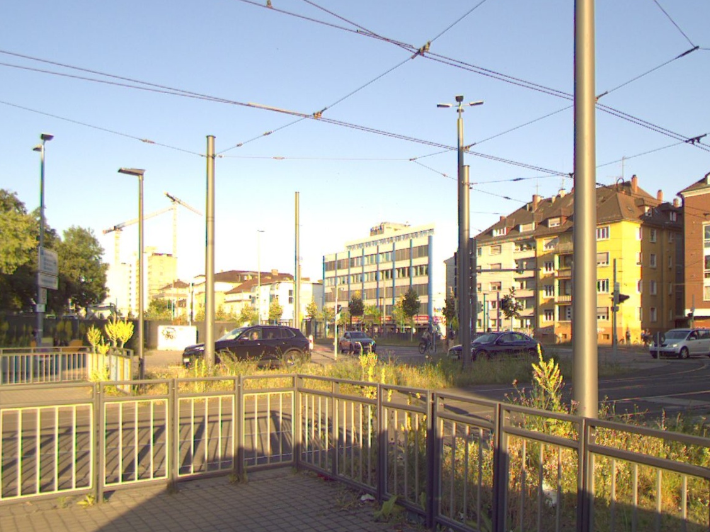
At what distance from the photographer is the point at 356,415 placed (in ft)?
17.9

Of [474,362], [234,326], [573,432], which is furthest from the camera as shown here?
[234,326]

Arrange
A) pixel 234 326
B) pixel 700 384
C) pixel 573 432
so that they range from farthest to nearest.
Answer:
pixel 234 326 → pixel 700 384 → pixel 573 432

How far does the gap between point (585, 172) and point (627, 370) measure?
1425 cm

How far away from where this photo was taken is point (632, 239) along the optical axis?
7906cm

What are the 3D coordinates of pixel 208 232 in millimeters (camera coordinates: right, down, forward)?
(-3953, -843, 16711)

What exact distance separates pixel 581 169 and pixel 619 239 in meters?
76.4

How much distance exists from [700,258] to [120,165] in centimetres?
7113

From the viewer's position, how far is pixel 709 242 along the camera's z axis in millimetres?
68924

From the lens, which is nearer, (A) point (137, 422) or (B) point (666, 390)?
(A) point (137, 422)

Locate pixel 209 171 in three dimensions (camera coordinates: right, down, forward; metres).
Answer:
(-3.95, -2.42, 16.93)

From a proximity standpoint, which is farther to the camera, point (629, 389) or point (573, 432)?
point (629, 389)

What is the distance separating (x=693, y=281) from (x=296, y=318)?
4803 cm

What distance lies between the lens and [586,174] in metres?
7.07

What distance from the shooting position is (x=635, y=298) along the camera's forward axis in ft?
258

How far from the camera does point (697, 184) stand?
231 feet

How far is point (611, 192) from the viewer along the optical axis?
81.4 metres

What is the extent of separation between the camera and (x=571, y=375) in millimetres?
6966

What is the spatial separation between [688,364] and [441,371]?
34.6 feet

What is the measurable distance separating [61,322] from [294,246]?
18.2m

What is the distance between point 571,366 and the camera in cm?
694

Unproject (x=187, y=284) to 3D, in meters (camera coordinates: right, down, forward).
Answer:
(-7.21, 0.77, 26.50)

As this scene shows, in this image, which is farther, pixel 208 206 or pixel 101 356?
pixel 208 206
